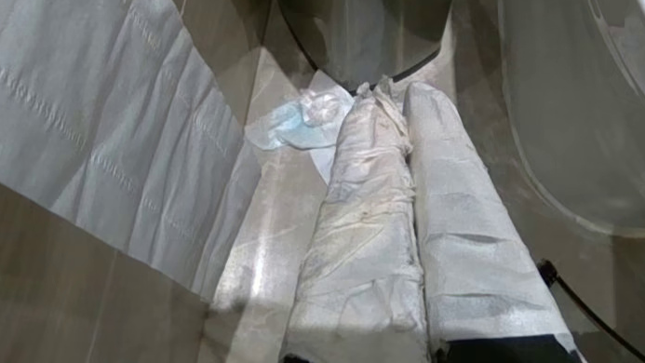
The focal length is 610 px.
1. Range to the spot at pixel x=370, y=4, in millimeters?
Roughly 623 mm from the viewpoint.
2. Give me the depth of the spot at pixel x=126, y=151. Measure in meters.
The camera is 0.240 m from the spot at pixel x=126, y=151.
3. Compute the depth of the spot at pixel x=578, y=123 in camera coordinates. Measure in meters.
0.599 m or so.
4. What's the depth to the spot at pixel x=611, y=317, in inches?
About 25.9 in from the camera.
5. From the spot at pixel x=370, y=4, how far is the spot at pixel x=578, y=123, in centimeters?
They're about 24.4 cm apart.
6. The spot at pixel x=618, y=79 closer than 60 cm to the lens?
yes
